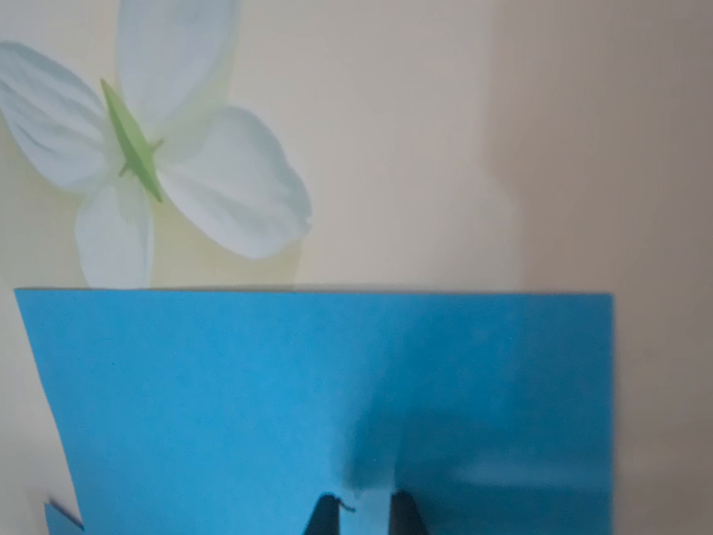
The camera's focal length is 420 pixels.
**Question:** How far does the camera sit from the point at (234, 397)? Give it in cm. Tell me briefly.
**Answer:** The point at (234, 397) sits about 11.7 centimetres away.

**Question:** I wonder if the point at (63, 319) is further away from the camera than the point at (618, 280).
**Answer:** yes

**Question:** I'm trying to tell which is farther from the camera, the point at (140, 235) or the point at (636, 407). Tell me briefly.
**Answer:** The point at (140, 235) sits farther back.

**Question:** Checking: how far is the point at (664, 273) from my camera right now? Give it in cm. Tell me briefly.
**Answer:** It's about 6.3 centimetres away.

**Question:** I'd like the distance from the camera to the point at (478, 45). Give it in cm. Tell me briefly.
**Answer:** About 6.8 centimetres.

